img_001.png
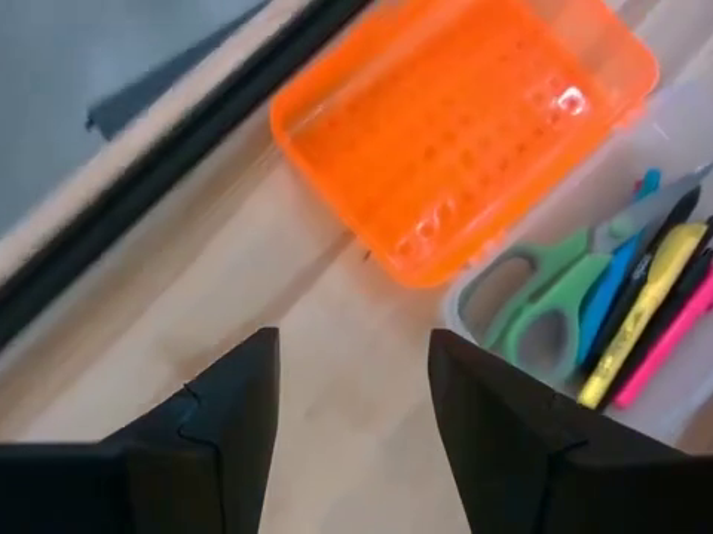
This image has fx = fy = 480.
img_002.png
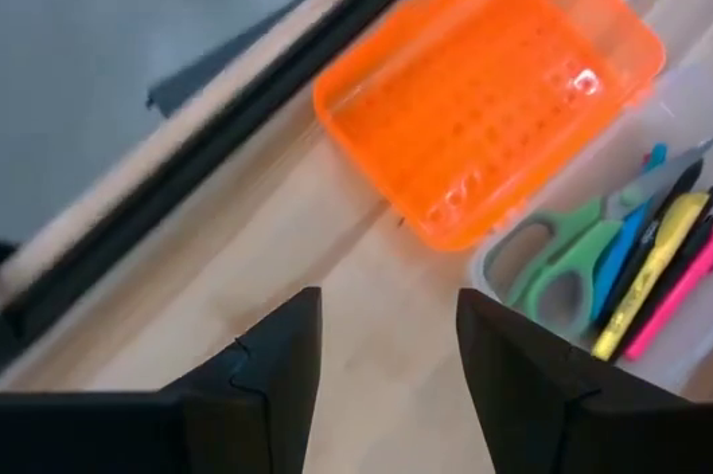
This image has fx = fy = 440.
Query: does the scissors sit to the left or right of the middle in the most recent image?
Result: Right.
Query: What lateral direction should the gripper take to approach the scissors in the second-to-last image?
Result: Right.
